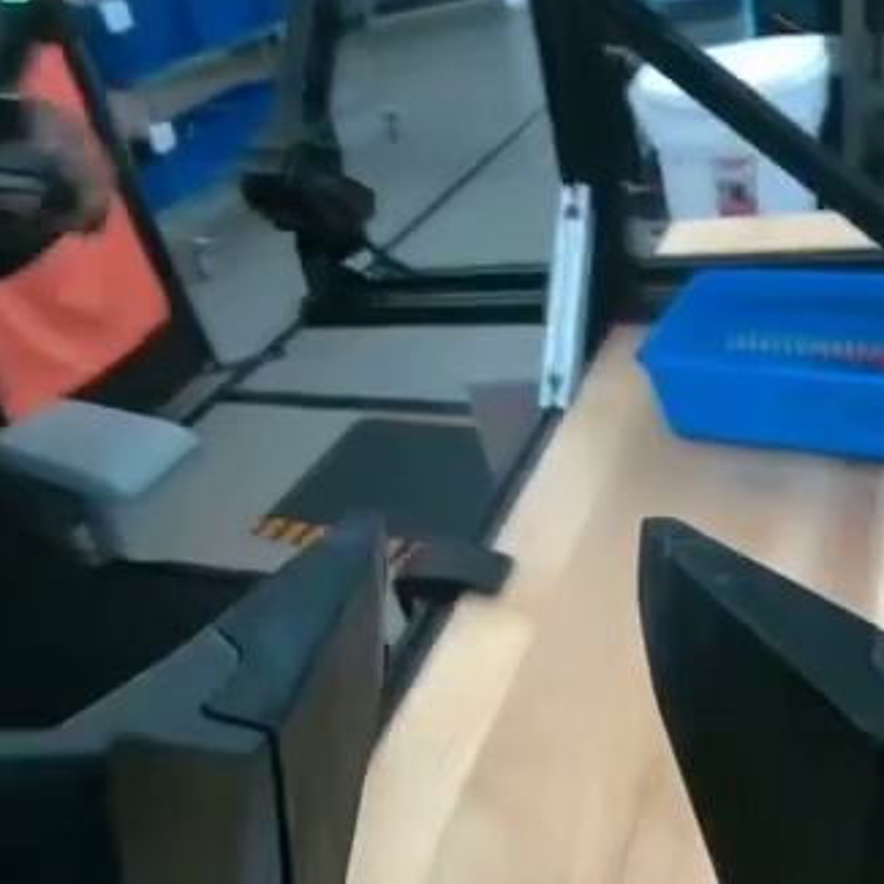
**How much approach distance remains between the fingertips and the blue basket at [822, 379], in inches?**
12.3 inches

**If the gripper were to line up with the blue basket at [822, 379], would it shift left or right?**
right

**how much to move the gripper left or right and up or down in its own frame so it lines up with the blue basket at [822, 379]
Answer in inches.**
right by 7.1 inches and down by 3.5 inches

